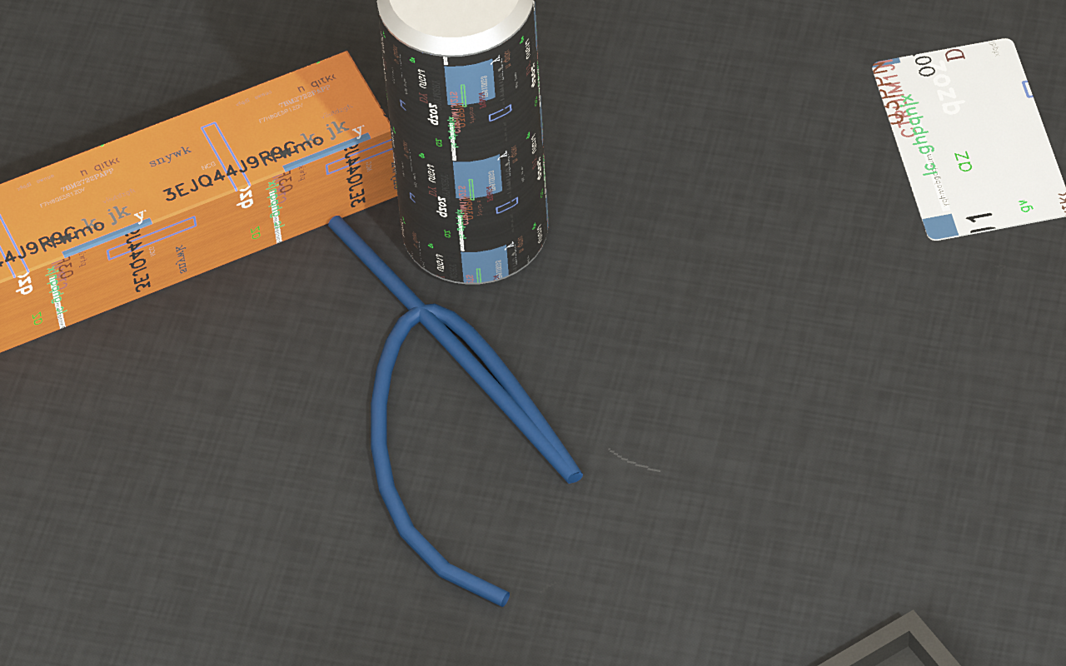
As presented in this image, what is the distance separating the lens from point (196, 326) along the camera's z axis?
1.500m

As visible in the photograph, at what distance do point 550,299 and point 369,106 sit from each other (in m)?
0.095

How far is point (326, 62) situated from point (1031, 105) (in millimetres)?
259

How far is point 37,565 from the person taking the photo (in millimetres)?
1441

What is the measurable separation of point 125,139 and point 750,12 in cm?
24.5

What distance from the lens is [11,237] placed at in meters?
1.478

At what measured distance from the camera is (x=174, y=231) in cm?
148.9

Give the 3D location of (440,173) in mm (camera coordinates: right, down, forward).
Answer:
(-32, -55, 1452)

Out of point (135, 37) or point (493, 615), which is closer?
point (493, 615)

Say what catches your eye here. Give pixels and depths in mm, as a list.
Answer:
- card (971,139): 1535 mm

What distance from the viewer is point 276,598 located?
1.429 m

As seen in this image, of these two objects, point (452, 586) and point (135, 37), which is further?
point (135, 37)

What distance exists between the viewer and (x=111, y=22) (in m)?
1.588

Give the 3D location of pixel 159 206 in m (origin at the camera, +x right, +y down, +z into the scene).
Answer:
(-0.132, -0.045, 1.484)

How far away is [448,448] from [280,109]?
5.60 inches

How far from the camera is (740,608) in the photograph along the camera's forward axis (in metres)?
1.419

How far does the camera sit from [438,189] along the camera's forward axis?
4.791 feet
